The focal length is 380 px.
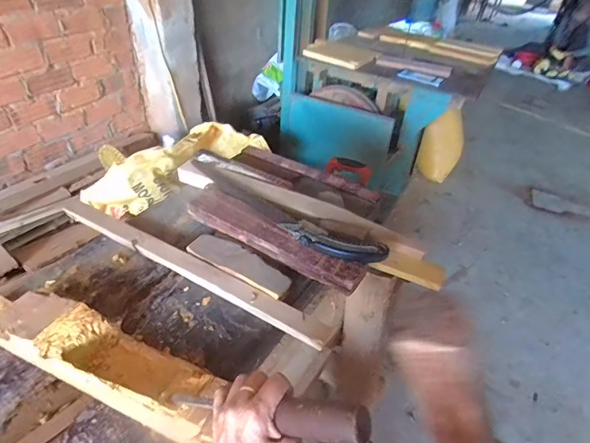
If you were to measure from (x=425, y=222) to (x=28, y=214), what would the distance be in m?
1.743

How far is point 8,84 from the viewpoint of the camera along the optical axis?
1.355 metres

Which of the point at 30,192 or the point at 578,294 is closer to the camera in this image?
the point at 30,192

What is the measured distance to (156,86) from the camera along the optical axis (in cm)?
177.2

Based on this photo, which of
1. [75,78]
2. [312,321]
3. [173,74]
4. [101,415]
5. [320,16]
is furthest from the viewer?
[320,16]

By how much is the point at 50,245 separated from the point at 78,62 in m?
0.740

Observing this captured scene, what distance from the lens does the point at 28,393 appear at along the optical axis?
1.736 ft

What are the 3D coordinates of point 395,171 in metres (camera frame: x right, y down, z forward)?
(0.536, -0.269, 2.053)

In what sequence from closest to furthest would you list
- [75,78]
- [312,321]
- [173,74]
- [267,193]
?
[312,321] < [267,193] < [75,78] < [173,74]

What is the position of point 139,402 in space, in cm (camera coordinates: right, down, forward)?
(-18.5, 21.6, 45.8)

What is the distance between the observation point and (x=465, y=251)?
1.862 metres

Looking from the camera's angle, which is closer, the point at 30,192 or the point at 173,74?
the point at 30,192

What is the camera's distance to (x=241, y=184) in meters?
0.835

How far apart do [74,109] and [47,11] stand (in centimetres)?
36.2

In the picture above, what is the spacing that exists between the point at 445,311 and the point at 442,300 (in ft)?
0.157

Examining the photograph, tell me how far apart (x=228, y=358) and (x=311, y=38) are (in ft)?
5.742

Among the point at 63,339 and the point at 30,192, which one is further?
the point at 30,192

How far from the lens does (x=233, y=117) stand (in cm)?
252.6

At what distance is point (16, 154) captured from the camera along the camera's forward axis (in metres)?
1.449

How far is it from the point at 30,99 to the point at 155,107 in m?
0.532

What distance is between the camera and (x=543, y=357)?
1415mm

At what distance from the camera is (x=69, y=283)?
0.648m

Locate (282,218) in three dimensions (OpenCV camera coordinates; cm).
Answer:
(-2.4, -0.6, 73.7)
